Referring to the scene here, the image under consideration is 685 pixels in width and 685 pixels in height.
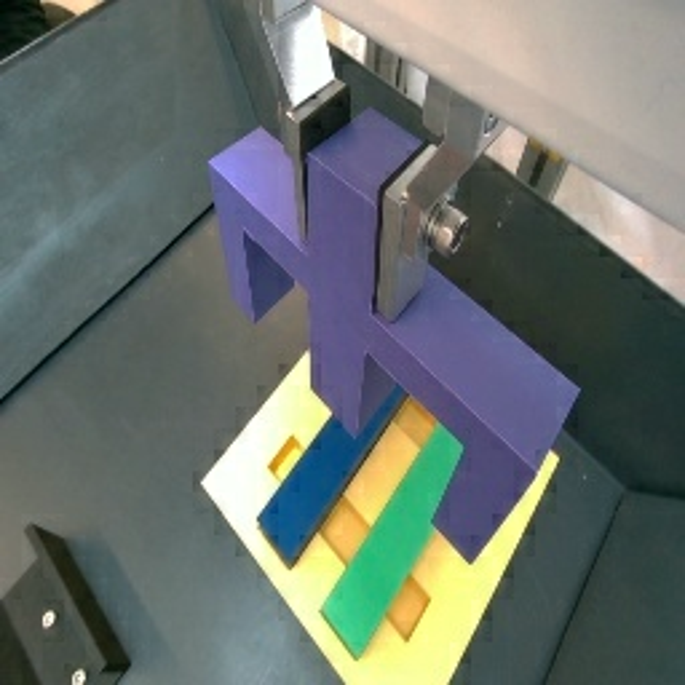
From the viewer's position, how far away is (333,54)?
46.5 cm

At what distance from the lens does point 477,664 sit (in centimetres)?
36.5

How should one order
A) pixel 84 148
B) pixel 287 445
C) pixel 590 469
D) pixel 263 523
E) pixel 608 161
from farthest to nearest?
pixel 84 148
pixel 590 469
pixel 287 445
pixel 263 523
pixel 608 161

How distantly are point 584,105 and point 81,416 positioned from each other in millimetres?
506

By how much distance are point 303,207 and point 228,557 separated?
0.33 m

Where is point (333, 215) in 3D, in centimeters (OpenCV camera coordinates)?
(-0.1, -3.1, 13.6)

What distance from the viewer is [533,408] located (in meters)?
0.13

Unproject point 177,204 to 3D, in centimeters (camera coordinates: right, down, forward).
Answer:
(-20.2, -13.3, 53.7)

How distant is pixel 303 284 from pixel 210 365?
33.4 cm

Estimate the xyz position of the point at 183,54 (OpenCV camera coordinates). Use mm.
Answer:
(-194, -276, 530)

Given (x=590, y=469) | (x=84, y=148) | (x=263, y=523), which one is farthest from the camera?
(x=84, y=148)

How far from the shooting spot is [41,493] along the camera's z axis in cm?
41.9

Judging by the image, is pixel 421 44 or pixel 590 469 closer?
pixel 421 44

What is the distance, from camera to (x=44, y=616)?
36.8 cm

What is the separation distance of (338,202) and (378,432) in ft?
0.84

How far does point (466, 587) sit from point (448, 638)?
3.4 centimetres

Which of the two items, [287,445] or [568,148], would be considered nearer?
[568,148]

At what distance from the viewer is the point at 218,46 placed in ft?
1.81

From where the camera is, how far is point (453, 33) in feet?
0.23

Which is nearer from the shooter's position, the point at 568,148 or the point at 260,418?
the point at 568,148

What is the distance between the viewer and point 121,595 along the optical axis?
38.5 cm

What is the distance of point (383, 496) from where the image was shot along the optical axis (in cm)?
36.6

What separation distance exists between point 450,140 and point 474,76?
3.5cm
